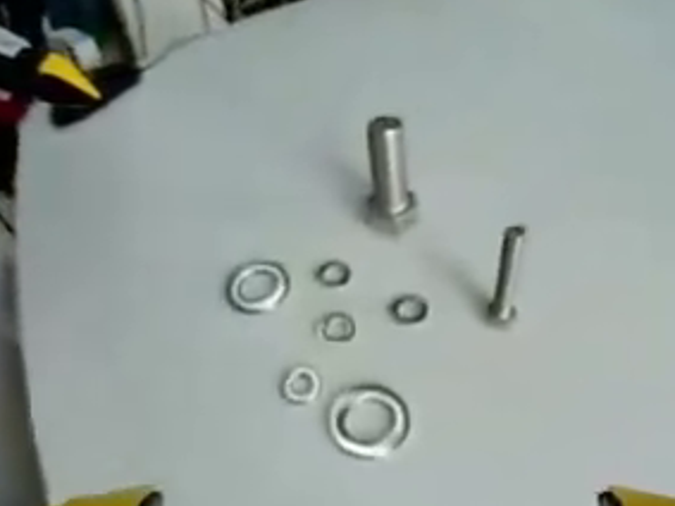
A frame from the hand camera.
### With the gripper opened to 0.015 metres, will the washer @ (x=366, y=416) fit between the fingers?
No.

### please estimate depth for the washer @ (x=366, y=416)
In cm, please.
Approx. 21.7 centimetres.

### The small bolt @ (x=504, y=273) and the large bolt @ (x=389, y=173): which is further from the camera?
The large bolt.

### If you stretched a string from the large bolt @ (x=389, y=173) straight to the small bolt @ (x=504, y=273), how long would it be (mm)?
Approx. 84 millimetres.

